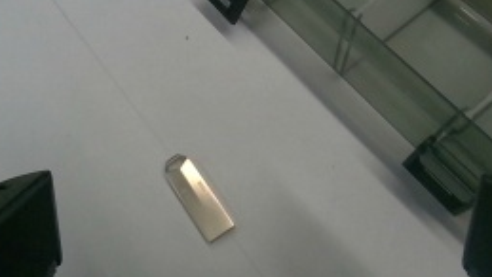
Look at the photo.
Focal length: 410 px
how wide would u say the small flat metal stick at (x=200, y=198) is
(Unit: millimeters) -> Around 13 mm across.
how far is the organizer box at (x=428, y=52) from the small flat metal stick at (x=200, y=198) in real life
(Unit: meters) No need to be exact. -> That's roughly 0.11 m.
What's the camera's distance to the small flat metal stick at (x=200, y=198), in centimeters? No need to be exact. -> Maybe 17 cm.
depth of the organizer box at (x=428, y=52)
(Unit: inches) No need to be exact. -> That's 7 in.
